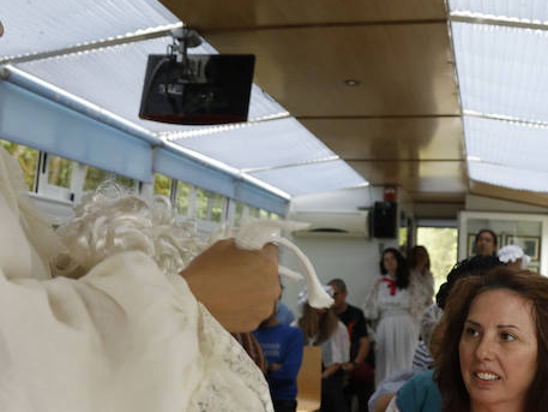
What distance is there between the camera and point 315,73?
4.41 m

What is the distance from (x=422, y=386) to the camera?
7.38 feet

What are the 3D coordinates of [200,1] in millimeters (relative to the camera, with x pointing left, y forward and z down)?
(329, 3361, -927)

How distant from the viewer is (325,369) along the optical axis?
20.9 feet

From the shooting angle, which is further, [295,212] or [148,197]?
[295,212]

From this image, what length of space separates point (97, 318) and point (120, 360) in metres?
0.04

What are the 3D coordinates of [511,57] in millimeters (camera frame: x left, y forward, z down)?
(-1283, 3835, -800)

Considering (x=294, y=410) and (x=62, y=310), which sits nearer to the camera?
(x=62, y=310)

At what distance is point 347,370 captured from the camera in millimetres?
6766

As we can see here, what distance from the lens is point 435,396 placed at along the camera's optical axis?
2206mm

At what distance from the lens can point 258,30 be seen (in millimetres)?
3735

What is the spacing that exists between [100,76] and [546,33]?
2.52 m

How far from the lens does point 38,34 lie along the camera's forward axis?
12.1ft

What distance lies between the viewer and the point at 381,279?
289 inches

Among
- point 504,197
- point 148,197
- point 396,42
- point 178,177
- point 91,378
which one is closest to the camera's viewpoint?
point 91,378

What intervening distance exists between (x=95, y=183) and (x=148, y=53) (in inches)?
59.9

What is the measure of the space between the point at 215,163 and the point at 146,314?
644 centimetres

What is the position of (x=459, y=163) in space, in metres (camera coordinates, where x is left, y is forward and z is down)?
(-1.95, 7.41, -0.44)

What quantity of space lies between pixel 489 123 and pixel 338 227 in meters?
4.68

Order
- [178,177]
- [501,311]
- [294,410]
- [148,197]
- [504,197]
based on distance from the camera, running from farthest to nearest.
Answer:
[504,197] → [178,177] → [294,410] → [501,311] → [148,197]

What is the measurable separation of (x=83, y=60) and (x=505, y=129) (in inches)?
127

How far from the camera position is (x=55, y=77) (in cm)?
433

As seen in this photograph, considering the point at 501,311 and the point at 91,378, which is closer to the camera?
the point at 91,378
